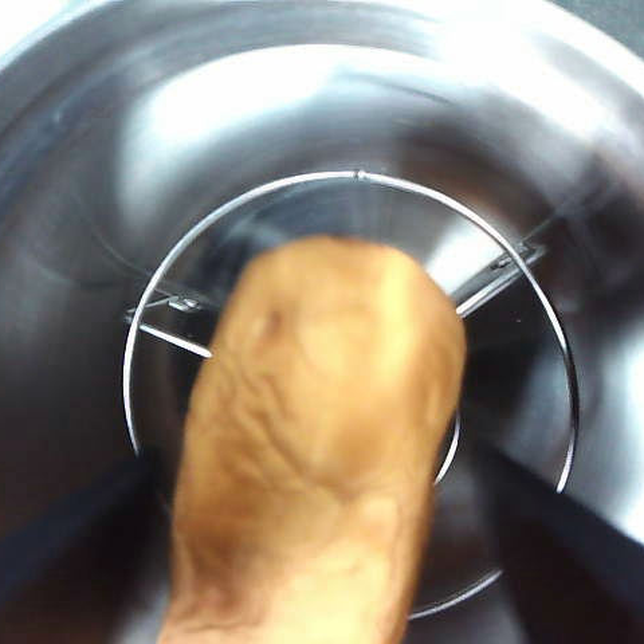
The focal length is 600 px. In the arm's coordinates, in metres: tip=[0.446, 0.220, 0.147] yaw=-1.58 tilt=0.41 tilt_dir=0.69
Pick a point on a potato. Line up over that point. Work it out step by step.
Potato: at (325, 399)
Spot straight below the gripper: (321, 465)
Error right in the picture ≈ 0.008 m
Error up in the picture ≈ 0.019 m
Picture right, in the arm's axes = (cos(yaw), sin(yaw)) = (cos(-1.58), sin(-1.58)) = (-0.009, -1.000)
Picture up, in the arm's axes = (-sin(yaw), cos(yaw)) = (1.000, -0.009)
Move = error right * picture right + error up * picture up = 0.008 * (-0.009, -1.000) + 0.019 * (1.000, -0.009) = (0.019, -0.008) m
New position = tip + move = (0.446, 0.220) + (0.019, -0.008) = (0.465, 0.212) m
Distance to move = sqrt(0.019^2 + (-0.008)^2) = 0.021 m
Lined up already (within 0.02 m)? 0.021 >= 0.02, so no
